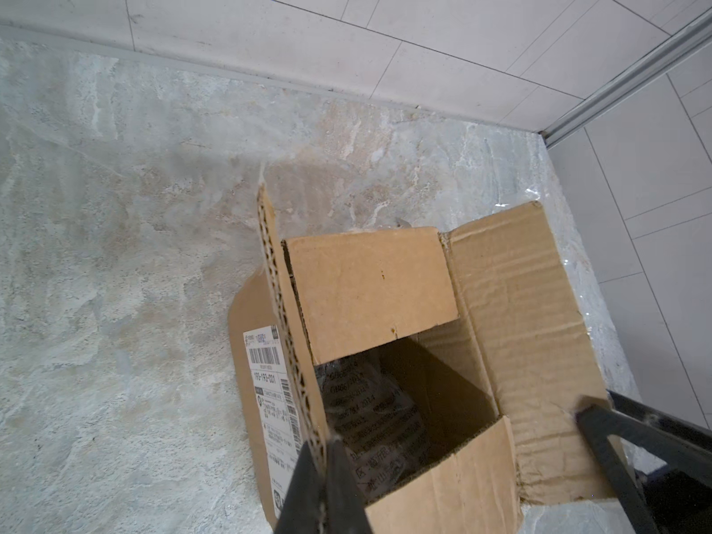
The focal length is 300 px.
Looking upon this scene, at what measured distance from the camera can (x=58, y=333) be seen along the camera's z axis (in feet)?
0.701

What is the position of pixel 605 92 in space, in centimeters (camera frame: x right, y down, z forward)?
(46.9, -30.9, 64.9)

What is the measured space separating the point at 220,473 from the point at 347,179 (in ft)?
1.120

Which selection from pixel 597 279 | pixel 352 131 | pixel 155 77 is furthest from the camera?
pixel 597 279

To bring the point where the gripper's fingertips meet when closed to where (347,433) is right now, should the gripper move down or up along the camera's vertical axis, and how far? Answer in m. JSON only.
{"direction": "down", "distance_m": 0.072}

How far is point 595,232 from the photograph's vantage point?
686mm

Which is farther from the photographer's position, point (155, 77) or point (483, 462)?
point (155, 77)

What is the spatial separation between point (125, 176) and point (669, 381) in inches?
35.38

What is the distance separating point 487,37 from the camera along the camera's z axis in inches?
18.73

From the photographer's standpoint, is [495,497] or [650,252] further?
[650,252]

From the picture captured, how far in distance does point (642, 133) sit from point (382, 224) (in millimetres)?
557

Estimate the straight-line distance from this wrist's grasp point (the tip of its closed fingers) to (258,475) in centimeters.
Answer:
17.6

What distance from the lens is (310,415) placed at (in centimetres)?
8.1

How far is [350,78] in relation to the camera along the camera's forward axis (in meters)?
0.467

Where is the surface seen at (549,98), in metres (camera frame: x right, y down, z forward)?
(0.366, -0.301, 0.640)

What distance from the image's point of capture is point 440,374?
237 mm

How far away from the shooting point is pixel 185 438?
0.234 meters

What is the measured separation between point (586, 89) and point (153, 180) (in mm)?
767

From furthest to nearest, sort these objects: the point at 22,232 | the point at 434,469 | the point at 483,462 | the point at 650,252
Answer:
the point at 650,252, the point at 22,232, the point at 483,462, the point at 434,469

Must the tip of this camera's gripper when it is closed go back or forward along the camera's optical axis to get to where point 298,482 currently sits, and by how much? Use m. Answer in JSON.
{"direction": "back", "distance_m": 0.021}

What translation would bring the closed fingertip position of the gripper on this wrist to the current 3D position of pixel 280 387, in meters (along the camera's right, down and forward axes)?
(-0.028, 0.003, 0.059)

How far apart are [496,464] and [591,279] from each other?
565 mm

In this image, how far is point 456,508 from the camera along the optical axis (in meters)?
0.160

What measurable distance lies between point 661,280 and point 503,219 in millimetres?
597

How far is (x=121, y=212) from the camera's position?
26.3 centimetres

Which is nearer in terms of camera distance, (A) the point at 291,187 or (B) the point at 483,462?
(B) the point at 483,462

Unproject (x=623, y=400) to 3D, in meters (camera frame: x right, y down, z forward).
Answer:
(0.178, 0.084, 0.217)
